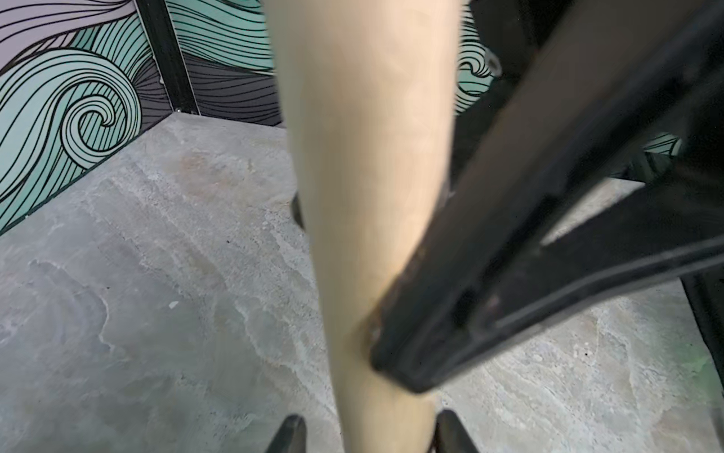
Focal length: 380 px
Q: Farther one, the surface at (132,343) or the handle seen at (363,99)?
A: the surface at (132,343)
